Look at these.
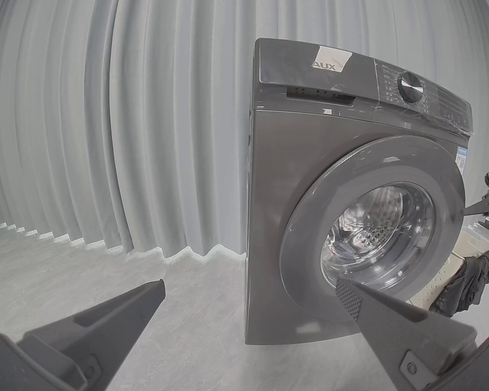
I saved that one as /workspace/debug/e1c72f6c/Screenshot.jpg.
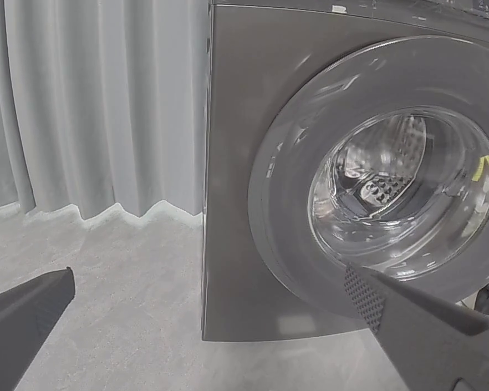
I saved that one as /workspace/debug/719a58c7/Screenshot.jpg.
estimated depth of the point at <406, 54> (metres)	0.35
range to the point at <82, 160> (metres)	0.90
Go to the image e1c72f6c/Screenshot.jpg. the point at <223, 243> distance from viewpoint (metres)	0.99
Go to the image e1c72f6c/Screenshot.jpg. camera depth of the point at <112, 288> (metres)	0.71
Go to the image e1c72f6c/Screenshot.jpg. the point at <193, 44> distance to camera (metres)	0.61
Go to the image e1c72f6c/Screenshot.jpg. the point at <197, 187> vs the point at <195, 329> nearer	point at <195, 329>
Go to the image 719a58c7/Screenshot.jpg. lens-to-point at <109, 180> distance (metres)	1.01
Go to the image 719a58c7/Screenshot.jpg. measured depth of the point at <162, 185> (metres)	1.04
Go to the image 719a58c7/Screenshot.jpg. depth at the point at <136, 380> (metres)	0.58
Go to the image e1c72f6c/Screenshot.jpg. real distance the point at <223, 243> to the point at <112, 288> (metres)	0.62
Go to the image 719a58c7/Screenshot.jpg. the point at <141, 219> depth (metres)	1.07
